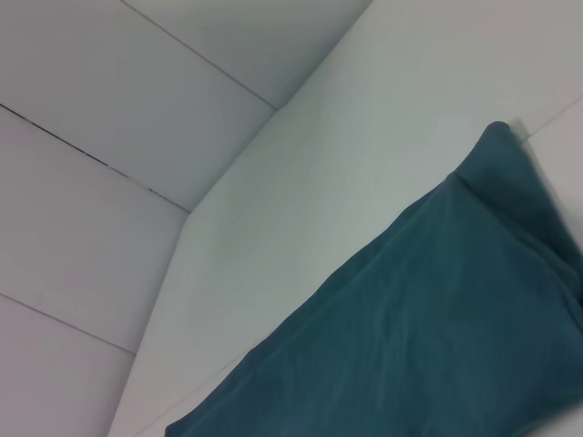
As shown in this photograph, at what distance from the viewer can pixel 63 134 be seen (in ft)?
3.76

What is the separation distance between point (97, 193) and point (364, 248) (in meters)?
0.83

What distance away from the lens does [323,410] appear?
1.418ft

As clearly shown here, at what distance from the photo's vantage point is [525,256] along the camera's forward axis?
332mm

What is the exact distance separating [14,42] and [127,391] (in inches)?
25.97

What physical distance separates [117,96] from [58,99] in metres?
0.12

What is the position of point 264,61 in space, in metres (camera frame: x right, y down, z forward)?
(-0.059, -0.289, 1.007)

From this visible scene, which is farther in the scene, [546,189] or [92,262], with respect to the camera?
[92,262]

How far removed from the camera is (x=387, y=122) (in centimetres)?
61.3

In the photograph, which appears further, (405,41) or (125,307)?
(125,307)

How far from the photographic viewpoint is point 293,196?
0.76m

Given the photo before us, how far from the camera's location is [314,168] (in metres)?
0.74

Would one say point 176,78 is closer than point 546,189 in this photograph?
No

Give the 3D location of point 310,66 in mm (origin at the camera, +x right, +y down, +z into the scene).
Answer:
(24, -281, 1007)

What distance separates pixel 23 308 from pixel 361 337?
77.6 cm

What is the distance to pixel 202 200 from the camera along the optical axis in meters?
1.26

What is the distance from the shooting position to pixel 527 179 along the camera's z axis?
37.1cm
